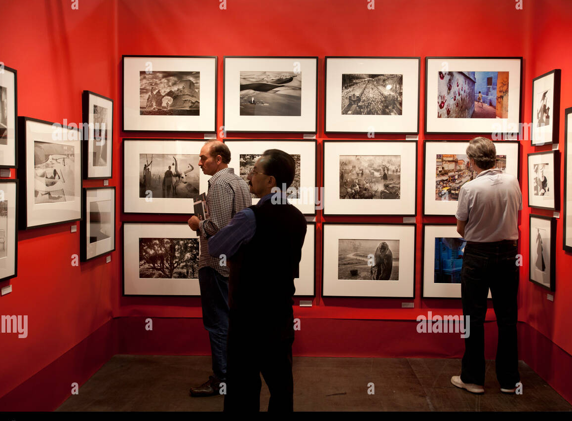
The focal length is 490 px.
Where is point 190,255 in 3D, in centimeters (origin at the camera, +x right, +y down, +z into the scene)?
(-94, 45, 485)

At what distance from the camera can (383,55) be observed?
475 centimetres

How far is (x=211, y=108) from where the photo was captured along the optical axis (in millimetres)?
4776

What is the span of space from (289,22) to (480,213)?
8.41 feet

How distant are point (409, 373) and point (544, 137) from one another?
2.44m

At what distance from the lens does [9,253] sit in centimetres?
306

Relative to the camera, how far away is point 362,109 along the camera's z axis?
4733 millimetres

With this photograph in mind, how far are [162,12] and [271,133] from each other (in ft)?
5.15

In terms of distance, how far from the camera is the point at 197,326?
4.83 meters

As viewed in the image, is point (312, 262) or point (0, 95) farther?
point (312, 262)

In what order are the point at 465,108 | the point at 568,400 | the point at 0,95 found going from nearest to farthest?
the point at 0,95 < the point at 568,400 < the point at 465,108

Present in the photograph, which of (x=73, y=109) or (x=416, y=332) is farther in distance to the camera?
(x=416, y=332)

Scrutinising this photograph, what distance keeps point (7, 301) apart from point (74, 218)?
0.95 metres

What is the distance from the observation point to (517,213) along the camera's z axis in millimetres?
3880

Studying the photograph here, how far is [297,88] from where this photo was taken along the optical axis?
4733 millimetres

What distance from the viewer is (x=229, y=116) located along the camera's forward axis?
476 cm

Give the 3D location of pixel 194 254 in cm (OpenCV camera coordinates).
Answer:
(-91, 44, 485)

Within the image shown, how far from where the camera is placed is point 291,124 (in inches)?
187

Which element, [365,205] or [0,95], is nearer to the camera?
[0,95]

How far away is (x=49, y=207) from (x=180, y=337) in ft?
6.40

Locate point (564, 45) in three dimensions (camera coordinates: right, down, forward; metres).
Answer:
(2.34, -1.39, 4.06)

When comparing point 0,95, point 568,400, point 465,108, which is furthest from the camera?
point 465,108

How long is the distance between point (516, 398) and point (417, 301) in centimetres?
125
